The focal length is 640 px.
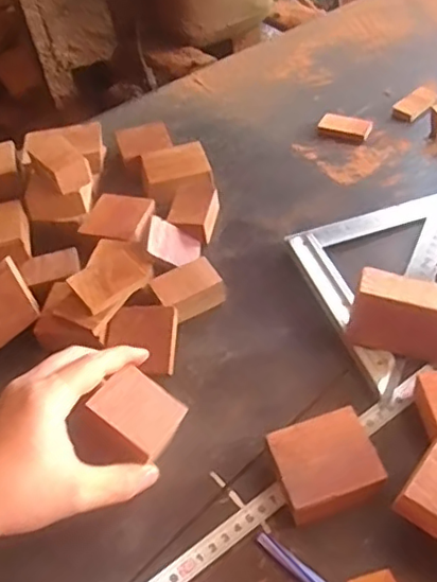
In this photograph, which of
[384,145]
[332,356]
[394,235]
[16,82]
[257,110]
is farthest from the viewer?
[16,82]

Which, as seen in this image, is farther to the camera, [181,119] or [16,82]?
[16,82]

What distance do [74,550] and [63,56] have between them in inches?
29.87

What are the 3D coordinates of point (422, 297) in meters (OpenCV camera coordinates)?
(0.146, 0.004, 0.459)

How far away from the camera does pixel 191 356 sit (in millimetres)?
527

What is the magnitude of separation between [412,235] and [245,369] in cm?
20.6

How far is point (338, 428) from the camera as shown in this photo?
0.432m

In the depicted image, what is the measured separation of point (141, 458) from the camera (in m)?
0.417

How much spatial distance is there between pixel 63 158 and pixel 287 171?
23.2cm

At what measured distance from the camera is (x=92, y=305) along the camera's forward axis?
0.521 meters

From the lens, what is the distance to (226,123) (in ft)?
2.451

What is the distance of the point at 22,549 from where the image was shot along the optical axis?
441 millimetres

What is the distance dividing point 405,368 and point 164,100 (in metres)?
0.471

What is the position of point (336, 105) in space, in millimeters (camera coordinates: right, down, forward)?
(138, -218, 739)

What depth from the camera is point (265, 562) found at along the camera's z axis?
413 millimetres

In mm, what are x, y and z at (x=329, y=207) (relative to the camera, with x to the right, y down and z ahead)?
(109, -83, 626)

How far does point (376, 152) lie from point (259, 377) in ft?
1.010

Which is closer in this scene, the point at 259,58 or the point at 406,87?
the point at 406,87

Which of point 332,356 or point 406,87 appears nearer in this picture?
point 332,356

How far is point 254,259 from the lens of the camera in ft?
1.943

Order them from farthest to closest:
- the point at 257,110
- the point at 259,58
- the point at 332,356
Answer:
the point at 259,58 → the point at 257,110 → the point at 332,356

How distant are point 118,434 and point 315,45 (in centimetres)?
62.4

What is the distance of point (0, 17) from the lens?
1346 millimetres
